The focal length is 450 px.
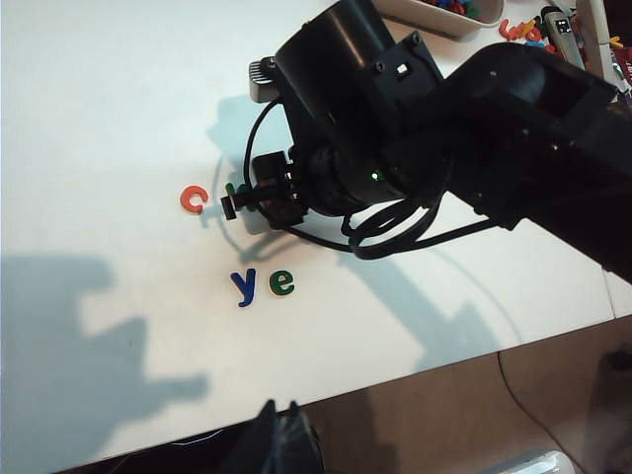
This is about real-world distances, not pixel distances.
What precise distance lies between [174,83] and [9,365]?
0.896ft

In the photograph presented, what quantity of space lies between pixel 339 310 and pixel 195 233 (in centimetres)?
15.5

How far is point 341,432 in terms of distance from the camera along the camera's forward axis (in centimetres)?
121.4

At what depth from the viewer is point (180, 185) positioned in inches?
16.00

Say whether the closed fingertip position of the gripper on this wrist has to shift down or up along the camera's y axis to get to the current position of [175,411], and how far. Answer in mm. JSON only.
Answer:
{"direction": "down", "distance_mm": 103}

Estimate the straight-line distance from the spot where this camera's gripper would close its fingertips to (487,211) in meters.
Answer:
0.147

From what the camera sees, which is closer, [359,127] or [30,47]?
[359,127]

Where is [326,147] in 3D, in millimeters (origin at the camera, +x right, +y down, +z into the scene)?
(1, -62, 305)

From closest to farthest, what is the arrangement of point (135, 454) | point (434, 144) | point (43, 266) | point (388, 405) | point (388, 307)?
point (434, 144), point (43, 266), point (135, 454), point (388, 307), point (388, 405)

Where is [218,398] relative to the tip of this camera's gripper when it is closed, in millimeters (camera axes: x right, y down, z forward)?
(-80, 98, 287)

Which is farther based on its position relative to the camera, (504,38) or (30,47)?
(504,38)

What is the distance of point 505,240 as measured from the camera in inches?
21.08

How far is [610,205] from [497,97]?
0.195 ft

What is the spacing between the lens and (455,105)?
0.610ft

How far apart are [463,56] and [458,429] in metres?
1.134

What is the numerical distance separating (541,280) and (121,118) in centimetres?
49.1

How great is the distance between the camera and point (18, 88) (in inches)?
14.67

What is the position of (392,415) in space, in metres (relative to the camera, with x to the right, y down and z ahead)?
(0.193, 0.502, 1.275)

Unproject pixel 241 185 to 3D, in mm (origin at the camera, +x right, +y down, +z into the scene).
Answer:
(-78, -50, 420)

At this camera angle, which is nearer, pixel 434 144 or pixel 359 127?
pixel 434 144

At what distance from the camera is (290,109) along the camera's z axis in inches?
13.23

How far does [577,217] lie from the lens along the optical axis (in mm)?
180

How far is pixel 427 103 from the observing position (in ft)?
0.655

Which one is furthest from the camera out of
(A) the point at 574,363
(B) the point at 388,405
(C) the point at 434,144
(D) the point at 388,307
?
(A) the point at 574,363

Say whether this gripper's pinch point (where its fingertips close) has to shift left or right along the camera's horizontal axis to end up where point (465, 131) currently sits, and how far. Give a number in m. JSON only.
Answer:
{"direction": "right", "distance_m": 0.069}

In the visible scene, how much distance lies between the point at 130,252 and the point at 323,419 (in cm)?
96.5

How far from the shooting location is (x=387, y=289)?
46.3 centimetres
